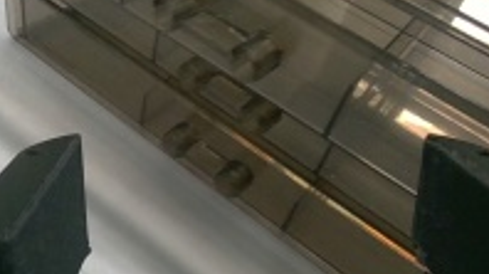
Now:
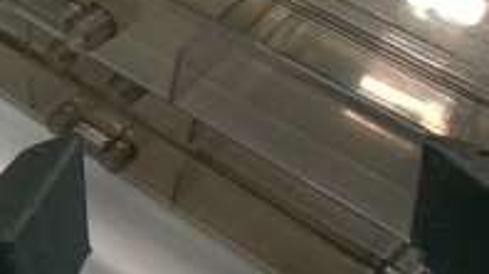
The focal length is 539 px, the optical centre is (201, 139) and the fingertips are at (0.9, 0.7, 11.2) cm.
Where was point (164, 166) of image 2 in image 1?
[280, 195]
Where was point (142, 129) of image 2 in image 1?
[260, 155]
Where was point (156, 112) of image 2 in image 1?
[286, 140]
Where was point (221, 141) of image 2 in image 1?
[350, 175]
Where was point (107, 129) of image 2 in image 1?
[224, 153]
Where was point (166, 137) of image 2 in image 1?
[286, 164]
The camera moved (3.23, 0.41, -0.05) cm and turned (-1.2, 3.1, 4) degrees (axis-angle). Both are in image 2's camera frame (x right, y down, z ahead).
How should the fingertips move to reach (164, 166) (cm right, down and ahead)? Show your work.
Match in image 1: (280, 195)
Lens distortion: small
Corrected for the turn = (280, 195) rotated by (1.2, -3.1, -4) degrees = (254, 179)
Parallax in x = 254 - 164 = 90 px
Pixels from centre = 254 - 201 = 53 px
Depth = (focal length * move right - pixels from centre * move ahead) / parallax = (539 * 3.23 - 53 * (-0.05)) / 90 = (1740.97 - (-2.65)) / 90 = 1743.62 / 90 = 19.4 cm
Right of the camera = (x - centre x) * depth / focal length = (164 - 201) * 19.4 / 539 = -1.3 cm
Down from the camera = (y - centre y) * depth / focal length = (166 - 139) * 19.4 / 539 = 1.0 cm
From the fingertips = (right, down, depth) - fingertips = (-1.3, 1.0, 19.4) - (0.9, 0.7, 11.2) = (-2.2, 0.3, 8.2) cm
Would closing now pinch that exact spot? no
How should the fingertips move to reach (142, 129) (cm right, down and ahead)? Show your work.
Match in image 1: (260, 155)
Lens distortion: small
Corrected for the turn = (260, 155) rotated by (1.2, -3.1, -4) degrees = (231, 141)
Parallax in x = 231 - 142 = 89 px
Pixels from centre = 231 - 201 = 30 px
Depth = (focal length * move right - pixels from centre * move ahead) / parallax = (539 * 3.23 - 30 * (-0.05)) / 89 = (1740.97 - (-1.5)) / 89 = 1742.47 / 89 = 19.6 cm
Right of the camera = (x - centre x) * depth / focal length = (142 - 201) * 19.6 / 539 = -2.1 cm
Down from the camera = (y - centre y) * depth / focal length = (129 - 139) * 19.6 / 539 = -0.4 cm
From the fingertips = (right, down, depth) - fingertips = (-2.1, -0.4, 19.6) - (0.9, 0.7, 11.2) = (-3.0, -1.1, 8.4) cm
Would closing now pinch that exact spot? no
